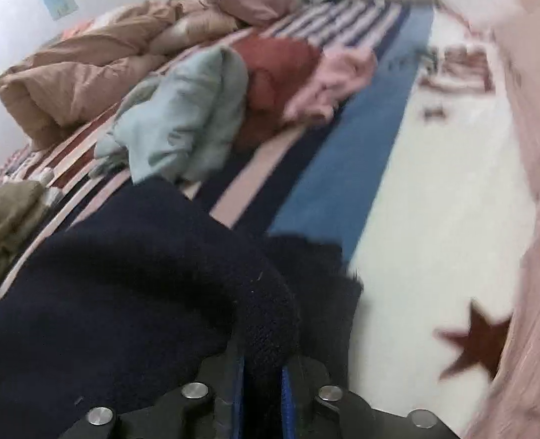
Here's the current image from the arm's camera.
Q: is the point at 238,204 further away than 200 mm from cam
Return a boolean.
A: True
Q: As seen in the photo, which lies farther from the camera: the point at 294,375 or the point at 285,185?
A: The point at 285,185
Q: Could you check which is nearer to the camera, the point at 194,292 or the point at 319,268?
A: The point at 194,292
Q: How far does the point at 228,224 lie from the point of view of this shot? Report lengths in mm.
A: 242 mm
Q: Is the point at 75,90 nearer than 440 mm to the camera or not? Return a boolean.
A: False
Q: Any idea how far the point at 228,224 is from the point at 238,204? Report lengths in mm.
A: 22 mm
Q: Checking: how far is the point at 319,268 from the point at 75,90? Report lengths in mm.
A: 781 mm
